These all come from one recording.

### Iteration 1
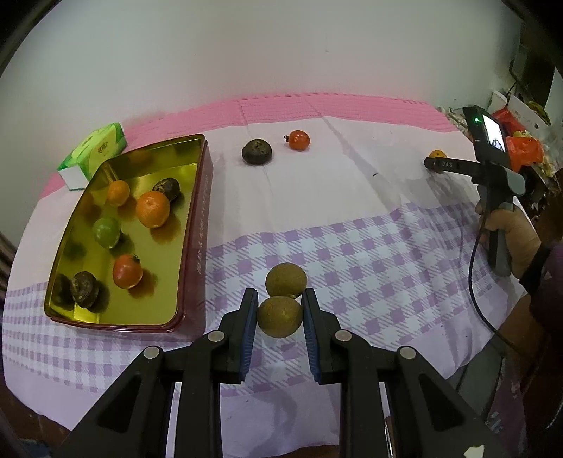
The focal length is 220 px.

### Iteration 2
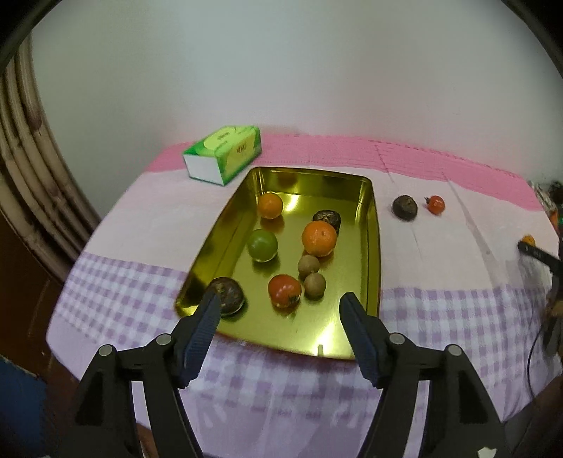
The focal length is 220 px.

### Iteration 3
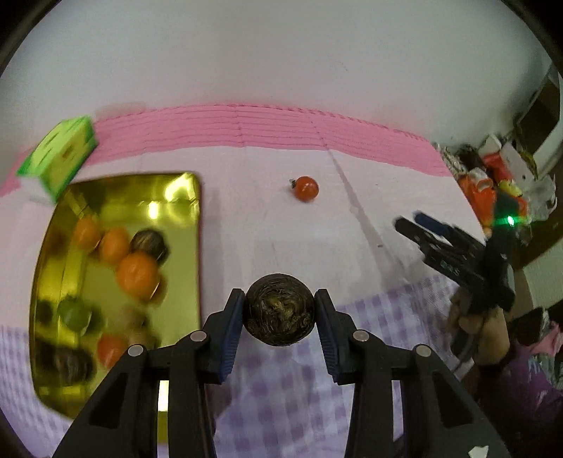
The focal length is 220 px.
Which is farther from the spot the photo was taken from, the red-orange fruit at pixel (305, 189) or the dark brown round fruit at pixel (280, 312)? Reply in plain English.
I think the red-orange fruit.
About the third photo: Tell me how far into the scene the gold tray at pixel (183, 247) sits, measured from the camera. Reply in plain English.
About 0.211 meters.
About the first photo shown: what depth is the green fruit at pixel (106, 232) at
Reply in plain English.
About 0.181 meters from the camera.
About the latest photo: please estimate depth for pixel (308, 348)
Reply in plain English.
I'd estimate 0.189 meters.
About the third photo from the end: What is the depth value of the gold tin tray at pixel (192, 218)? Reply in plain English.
Looks like 0.168 meters.
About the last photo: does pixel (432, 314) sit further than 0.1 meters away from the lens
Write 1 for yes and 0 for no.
1
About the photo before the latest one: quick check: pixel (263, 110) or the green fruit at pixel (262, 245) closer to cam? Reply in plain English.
That would be the green fruit at pixel (262, 245).
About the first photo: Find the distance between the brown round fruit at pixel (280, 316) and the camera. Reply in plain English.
Its depth is about 0.104 meters.
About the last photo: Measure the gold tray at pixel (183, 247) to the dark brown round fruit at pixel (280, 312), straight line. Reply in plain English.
I get 0.153 meters.
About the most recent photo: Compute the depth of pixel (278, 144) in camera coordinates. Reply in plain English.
That's 0.334 meters.
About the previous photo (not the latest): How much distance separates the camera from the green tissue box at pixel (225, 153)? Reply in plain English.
It's roughly 0.339 meters from the lens.
